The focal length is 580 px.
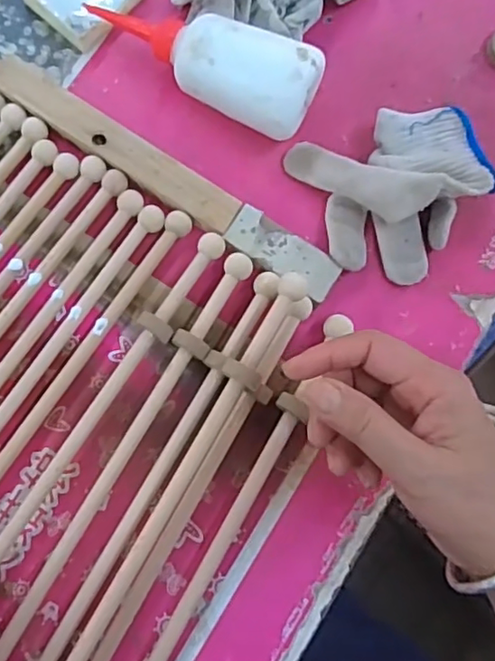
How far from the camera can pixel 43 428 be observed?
381 millimetres

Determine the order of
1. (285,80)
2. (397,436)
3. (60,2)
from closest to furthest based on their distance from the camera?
(397,436), (285,80), (60,2)

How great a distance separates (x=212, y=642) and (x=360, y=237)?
286 mm

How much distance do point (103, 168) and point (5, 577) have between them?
284mm

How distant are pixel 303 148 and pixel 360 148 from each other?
0.047 metres

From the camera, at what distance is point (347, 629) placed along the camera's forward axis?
459 millimetres

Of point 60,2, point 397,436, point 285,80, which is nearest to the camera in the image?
point 397,436

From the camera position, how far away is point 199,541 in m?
0.384

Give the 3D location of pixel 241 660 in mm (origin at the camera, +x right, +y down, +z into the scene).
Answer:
(-6, 206, 376)

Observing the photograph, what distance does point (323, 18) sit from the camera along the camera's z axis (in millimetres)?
459

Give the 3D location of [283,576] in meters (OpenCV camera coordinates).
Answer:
(0.021, 0.158, 0.388)

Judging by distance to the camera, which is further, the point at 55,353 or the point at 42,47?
the point at 42,47

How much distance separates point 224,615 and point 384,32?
43.7cm

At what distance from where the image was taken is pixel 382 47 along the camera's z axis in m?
0.463

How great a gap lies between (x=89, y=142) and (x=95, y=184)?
31 millimetres

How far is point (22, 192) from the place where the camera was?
402 mm

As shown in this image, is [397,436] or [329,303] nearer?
[397,436]

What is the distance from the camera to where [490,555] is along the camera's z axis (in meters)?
0.293

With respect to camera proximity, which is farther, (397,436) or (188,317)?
(188,317)

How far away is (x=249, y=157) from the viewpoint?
433 millimetres

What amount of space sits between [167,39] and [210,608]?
1.264ft

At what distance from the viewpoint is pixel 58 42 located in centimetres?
43.1

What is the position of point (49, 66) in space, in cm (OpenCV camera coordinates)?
(-15.3, -20.4, 42.8)
